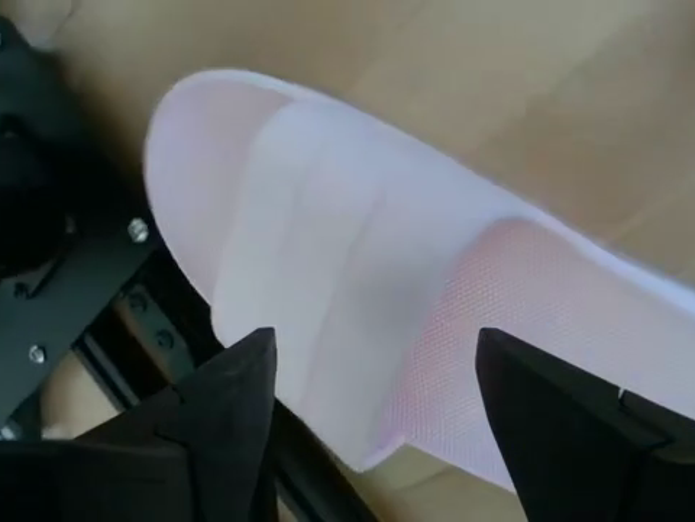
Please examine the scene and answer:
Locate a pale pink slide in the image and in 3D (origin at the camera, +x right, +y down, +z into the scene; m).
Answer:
(361, 290), at (0.003, 0.008, 0.122)

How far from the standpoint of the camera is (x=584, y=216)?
15.5cm

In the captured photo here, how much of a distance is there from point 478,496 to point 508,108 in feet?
0.492

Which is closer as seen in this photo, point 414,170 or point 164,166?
point 414,170

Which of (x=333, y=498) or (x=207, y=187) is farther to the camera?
(x=333, y=498)

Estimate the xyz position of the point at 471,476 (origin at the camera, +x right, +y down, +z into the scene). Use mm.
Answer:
(50, 87, 191)

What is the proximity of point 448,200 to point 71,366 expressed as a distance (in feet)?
0.782

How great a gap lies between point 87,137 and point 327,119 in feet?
0.384

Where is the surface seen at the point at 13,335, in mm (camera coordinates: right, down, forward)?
(-176, 39, 235)

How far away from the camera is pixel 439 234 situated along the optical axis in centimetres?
11.2

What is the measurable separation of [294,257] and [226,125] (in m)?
0.054

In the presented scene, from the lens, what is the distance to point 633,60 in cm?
14.0

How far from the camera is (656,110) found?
0.142 meters

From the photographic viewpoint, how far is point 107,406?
9.89 inches

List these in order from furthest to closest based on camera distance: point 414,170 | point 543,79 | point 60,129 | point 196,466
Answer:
point 60,129, point 543,79, point 414,170, point 196,466

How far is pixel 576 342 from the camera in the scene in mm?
160

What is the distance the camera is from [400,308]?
11.8 cm

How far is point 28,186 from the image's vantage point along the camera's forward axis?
0.586ft
